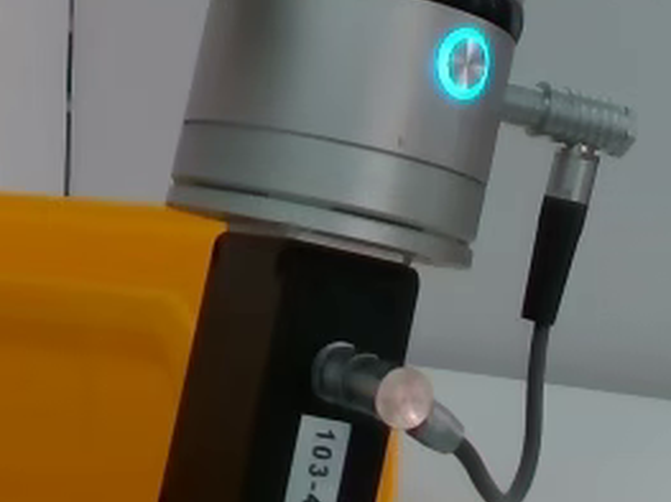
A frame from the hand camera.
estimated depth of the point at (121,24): 876 mm
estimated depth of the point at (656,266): 807 mm
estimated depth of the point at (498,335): 836 mm
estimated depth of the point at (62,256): 547 mm
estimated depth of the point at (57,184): 892 mm
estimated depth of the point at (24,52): 840 mm
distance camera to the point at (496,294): 833 mm
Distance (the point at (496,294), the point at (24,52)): 288 mm
